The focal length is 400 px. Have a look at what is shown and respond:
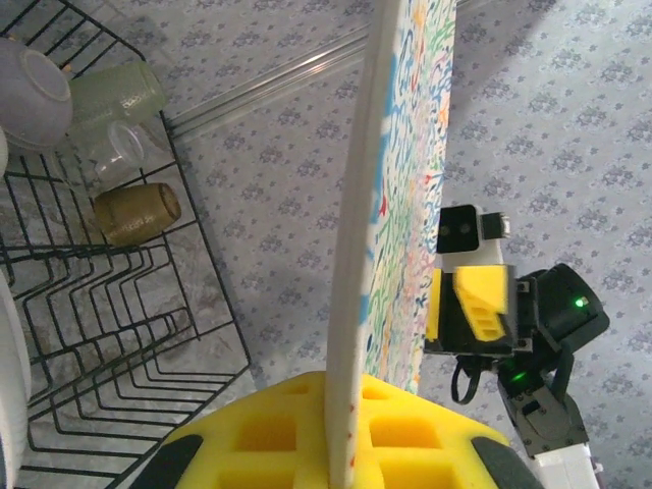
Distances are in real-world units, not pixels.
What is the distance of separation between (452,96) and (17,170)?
2.277 ft

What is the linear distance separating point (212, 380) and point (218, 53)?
1.797ft

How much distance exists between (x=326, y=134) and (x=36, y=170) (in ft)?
1.668

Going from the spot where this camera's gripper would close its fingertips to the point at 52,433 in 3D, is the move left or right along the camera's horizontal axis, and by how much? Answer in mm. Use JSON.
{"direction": "left", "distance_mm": 256}

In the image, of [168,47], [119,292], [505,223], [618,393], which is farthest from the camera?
[618,393]

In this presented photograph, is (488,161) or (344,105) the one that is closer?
(488,161)

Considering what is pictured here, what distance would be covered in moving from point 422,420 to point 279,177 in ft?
2.592

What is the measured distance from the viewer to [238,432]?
66 mm

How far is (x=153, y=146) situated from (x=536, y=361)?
0.679 meters

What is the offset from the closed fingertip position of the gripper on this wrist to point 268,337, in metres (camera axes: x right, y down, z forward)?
(-0.132, 0.158, 0.740)

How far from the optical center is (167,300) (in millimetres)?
592

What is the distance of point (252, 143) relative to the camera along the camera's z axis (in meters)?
0.843

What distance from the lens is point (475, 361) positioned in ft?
1.173

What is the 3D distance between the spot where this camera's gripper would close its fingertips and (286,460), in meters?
0.036

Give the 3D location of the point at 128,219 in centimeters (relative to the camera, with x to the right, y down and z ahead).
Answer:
(-24.0, -3.0, 47.1)

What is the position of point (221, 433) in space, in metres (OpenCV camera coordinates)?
(-0.018, 0.030, 0.064)

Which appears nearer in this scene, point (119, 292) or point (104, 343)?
point (104, 343)

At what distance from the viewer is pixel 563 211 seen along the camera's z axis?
0.725m

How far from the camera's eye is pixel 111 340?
1.520 feet

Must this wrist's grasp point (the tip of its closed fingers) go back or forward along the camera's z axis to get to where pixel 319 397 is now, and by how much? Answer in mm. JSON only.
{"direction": "back", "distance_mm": 17}

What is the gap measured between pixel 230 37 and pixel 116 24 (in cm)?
17.6

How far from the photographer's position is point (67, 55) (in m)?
0.562

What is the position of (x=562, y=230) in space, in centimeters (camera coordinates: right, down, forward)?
(42.4, -2.6, 72.5)

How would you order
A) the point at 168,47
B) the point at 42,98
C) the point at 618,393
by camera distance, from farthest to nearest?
1. the point at 618,393
2. the point at 168,47
3. the point at 42,98

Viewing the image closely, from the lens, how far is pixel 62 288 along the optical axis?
0.421 m

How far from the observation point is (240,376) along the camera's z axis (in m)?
0.714

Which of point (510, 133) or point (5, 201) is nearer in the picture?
point (5, 201)
